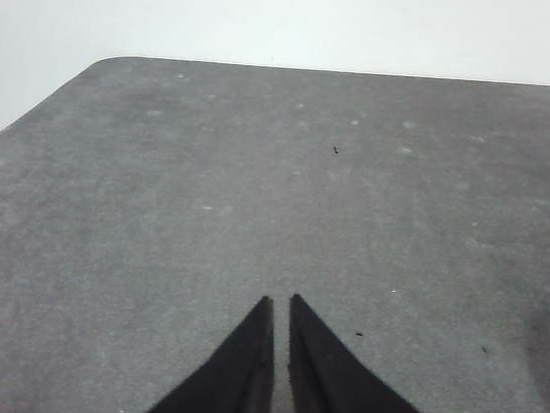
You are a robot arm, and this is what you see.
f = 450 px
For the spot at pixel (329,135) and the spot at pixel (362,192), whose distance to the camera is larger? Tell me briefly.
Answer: It's the spot at pixel (329,135).
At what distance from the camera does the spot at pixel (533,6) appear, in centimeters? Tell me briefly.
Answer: Roughly 63.5 cm.
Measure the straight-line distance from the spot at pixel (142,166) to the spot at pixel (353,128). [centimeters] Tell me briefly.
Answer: 24.1 cm
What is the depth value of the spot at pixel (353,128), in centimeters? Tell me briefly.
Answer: About 52.3 cm.
